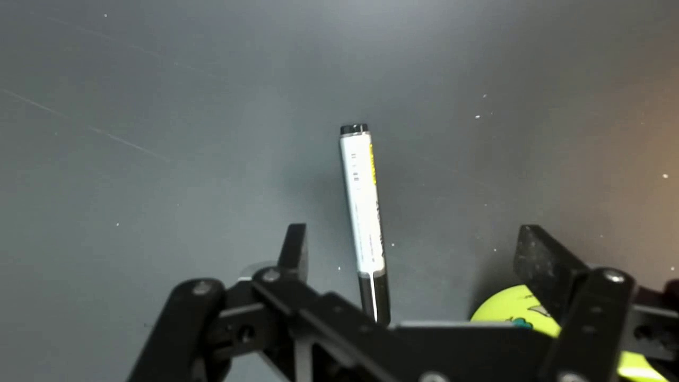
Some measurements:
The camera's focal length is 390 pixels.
(1) 50 mm — is the spot at pixel [640, 297] closer than that to the camera? (Y/N)
Solution: N
(2) What's the range from the camera to the spot at pixel [593, 41]?
Solution: about 232 mm
(3) How far is the spot at pixel [191, 182] from me, looking through this camera?
Solution: about 253 mm
(4) How far is the spot at pixel [653, 52] from me, looking through this camera?
Solution: about 232 mm
(5) Tell me the distance from the camera to the spot at pixel [376, 277].
Solution: about 241 mm
(6) Give the depth of the spot at pixel [148, 152] relative to the camera.
Solution: about 251 mm
